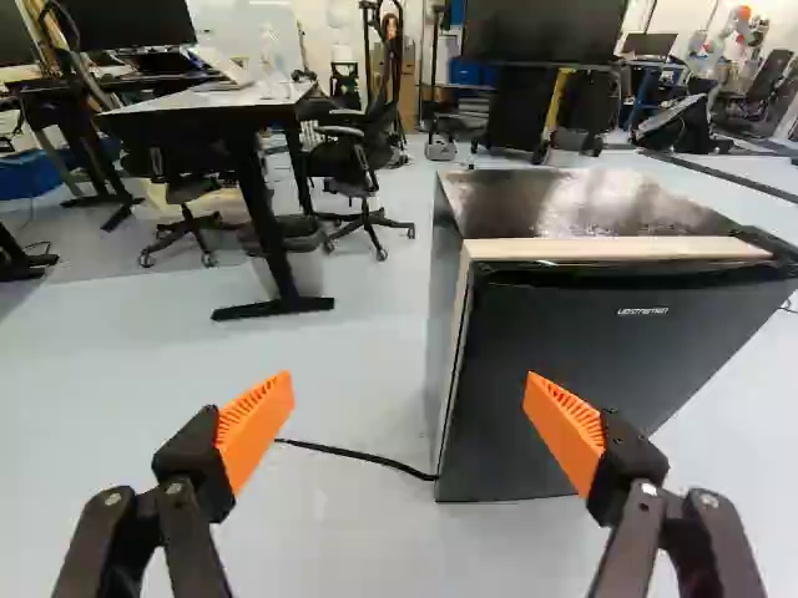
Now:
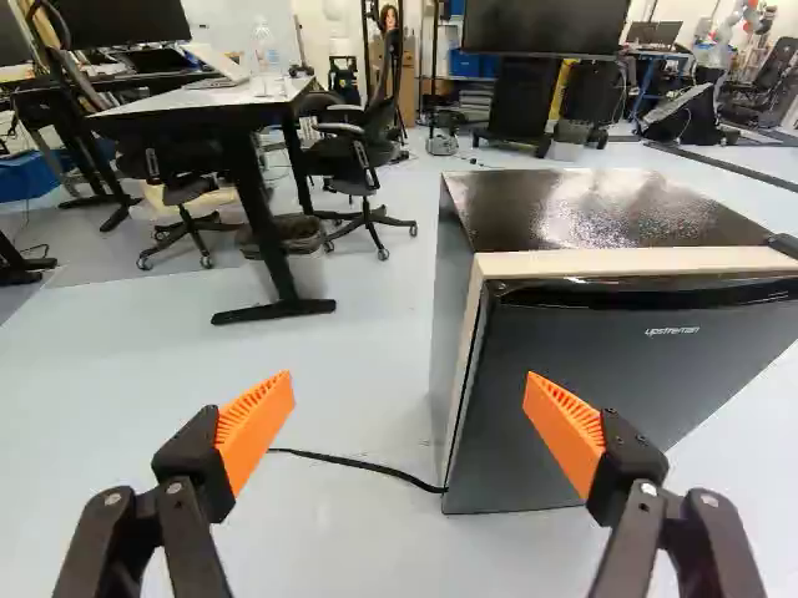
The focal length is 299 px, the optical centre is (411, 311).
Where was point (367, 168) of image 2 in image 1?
[366, 170]
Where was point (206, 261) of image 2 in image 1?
[207, 259]
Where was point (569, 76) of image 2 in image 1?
[565, 85]
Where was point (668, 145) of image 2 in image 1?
[663, 153]
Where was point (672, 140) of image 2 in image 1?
[667, 148]
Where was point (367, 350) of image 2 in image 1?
[364, 347]
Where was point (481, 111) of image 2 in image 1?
[480, 118]
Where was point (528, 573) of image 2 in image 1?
[518, 561]
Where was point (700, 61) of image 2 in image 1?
[694, 72]
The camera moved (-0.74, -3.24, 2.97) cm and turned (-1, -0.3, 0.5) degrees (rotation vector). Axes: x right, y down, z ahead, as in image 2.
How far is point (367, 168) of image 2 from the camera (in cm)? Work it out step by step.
Match in image 1: (366, 170)
Lens distortion: small
With the camera's turn undone = (366, 170) rotated by (1, 0.3, -0.5) degrees = (366, 164)
Disparity in y = 164 − 168 = -4 px, too small to triangulate
Depth ≈ 144.3 cm
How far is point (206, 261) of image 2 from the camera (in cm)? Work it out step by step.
Match in image 1: (207, 259)
Lens distortion: small
With the camera's turn undone = (207, 259) rotated by (1, 0.3, -0.5) degrees = (208, 256)
Disparity in y = 256 − 261 = -5 px, too small to triangulate
Depth ≈ 173.7 cm
